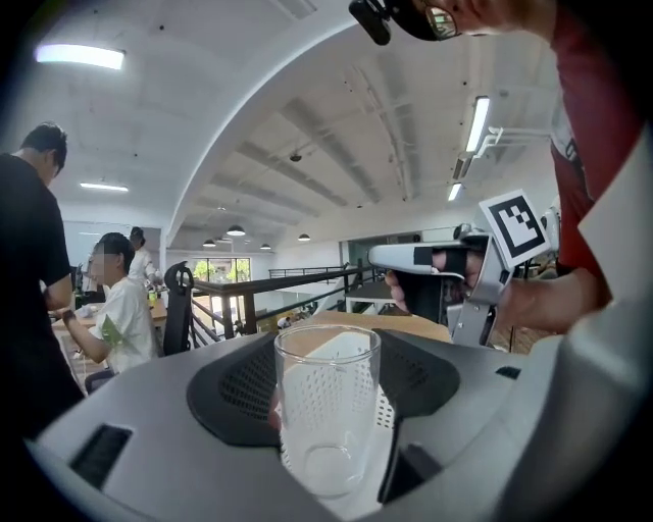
Prompt: 1 m — is the spot at (329,114) closer than that to the camera?
Response: no

Prompt: 7 m — is the spot at (336,157) closer than that to the camera?
Response: yes

Prompt: 5.6 m — is the spot at (364,129) closer than that to the camera?
Response: yes

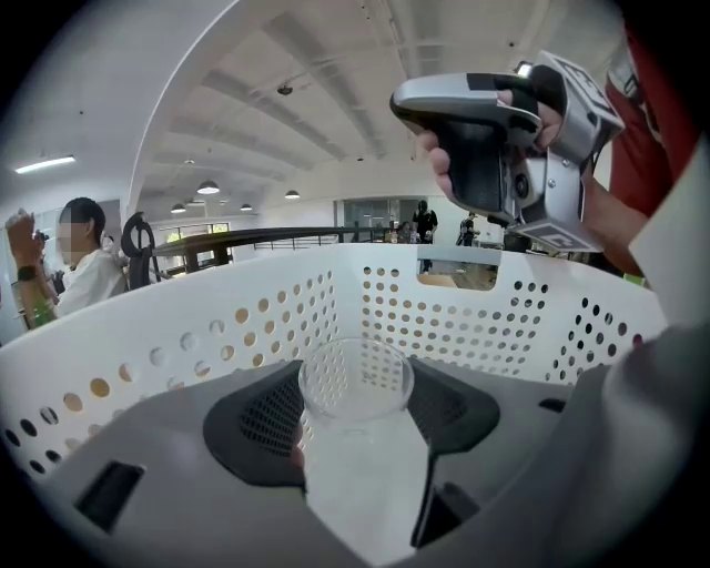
Prompt: 0.054 m — is the spot at (244,326) closer than that to the camera?
Response: no

Prompt: 9 m — is the spot at (306,149) closer than that to the camera?
Response: yes

Prompt: 9.3 m — is the spot at (220,173) closer than that to the camera?
Response: yes

